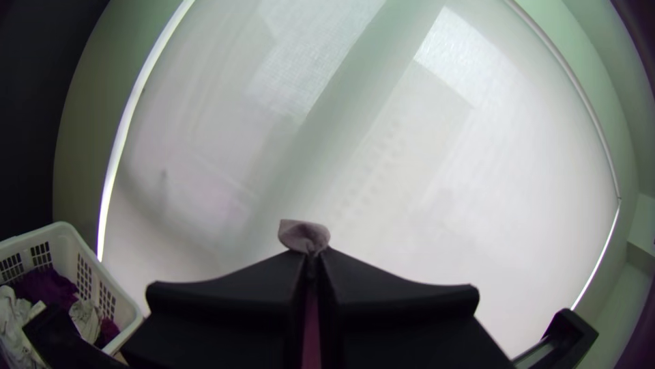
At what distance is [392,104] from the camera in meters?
0.429

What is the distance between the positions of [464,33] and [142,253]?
1.053m

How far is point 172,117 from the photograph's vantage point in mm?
484

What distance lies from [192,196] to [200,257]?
156 millimetres

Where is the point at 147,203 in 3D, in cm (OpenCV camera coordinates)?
(-44.5, 4.1, 52.9)

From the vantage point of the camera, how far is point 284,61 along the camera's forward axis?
43.8 centimetres

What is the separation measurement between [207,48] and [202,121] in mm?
184

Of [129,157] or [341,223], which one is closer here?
[341,223]

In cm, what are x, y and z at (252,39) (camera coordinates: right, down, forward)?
(-13.1, -33.2, 43.5)

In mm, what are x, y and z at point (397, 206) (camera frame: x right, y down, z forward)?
(177, 36, 460)

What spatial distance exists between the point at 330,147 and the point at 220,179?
0.815 ft

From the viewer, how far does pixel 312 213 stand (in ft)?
1.579

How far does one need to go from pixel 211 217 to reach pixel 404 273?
0.463m

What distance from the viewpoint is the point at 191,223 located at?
0.518 meters

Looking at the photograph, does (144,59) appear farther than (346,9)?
Yes

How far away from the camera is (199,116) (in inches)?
18.73

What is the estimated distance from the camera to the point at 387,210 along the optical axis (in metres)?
0.464

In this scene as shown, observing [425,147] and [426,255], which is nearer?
[425,147]

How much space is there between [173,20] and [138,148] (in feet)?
1.217

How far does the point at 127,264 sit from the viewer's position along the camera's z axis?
22.70 inches

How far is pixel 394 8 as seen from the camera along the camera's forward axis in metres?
0.389
